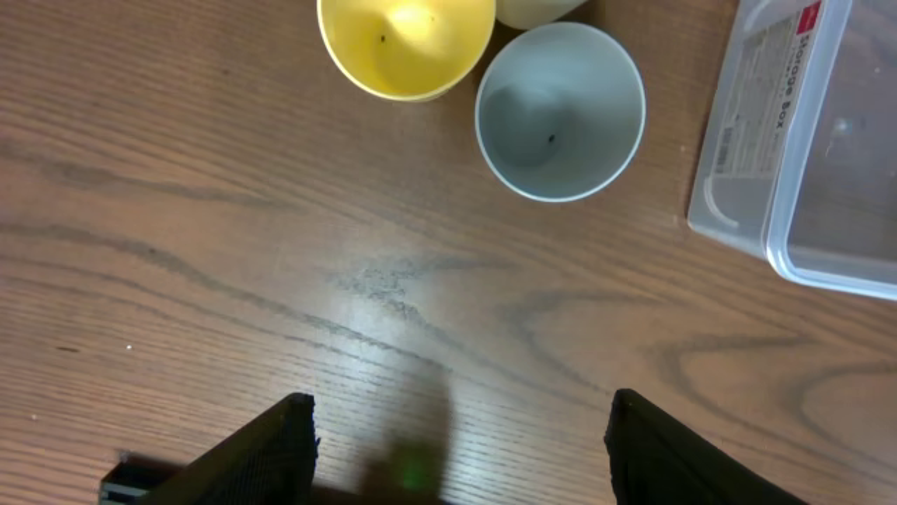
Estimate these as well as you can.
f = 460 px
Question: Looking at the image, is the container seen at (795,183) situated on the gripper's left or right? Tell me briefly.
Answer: Right!

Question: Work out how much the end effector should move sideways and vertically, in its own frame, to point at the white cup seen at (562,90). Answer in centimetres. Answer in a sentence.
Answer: Move the gripper 6.6 centimetres right and 4.0 centimetres up.

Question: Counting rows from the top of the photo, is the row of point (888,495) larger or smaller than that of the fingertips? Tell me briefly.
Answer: The row number is larger for point (888,495).

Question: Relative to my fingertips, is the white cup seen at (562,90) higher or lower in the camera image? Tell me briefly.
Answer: The white cup seen at (562,90) is higher in the camera image.

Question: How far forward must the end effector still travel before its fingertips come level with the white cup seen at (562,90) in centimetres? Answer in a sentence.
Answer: It's 21.3 centimetres.

